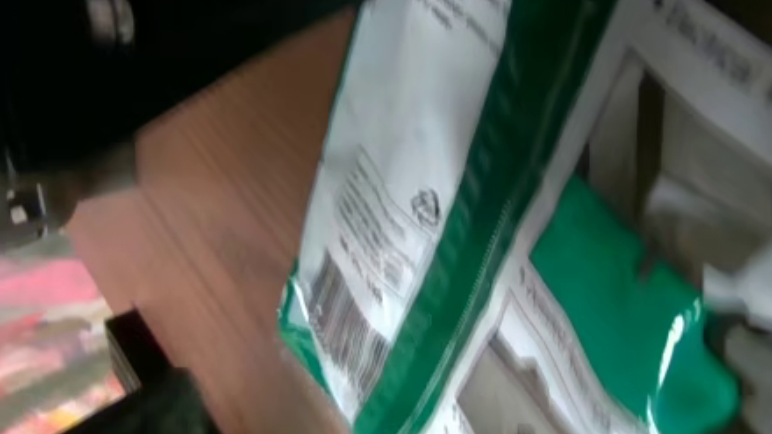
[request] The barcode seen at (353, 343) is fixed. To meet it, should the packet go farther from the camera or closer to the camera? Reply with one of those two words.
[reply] Farther.
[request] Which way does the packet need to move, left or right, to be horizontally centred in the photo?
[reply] Left.
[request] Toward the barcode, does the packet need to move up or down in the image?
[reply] Down.
